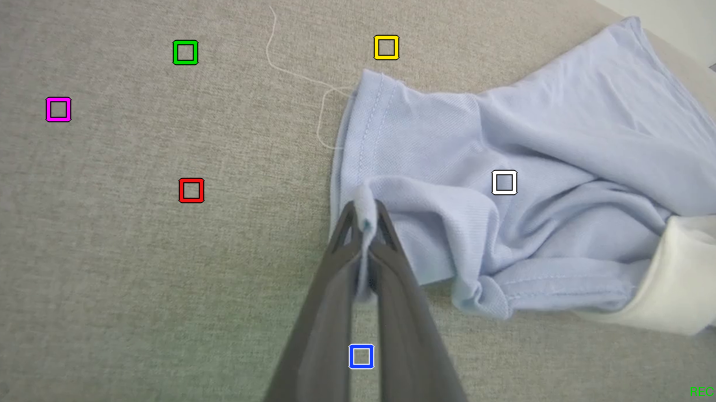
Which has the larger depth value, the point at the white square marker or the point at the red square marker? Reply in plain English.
The farther one is the point at the white square marker.
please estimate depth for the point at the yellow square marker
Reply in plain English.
About 171 mm.
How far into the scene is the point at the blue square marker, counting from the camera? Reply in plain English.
Depth: 122 mm.
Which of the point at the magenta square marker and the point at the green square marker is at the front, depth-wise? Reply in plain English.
The point at the magenta square marker sits closer.
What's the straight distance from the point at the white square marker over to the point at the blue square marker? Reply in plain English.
Around 107 mm.
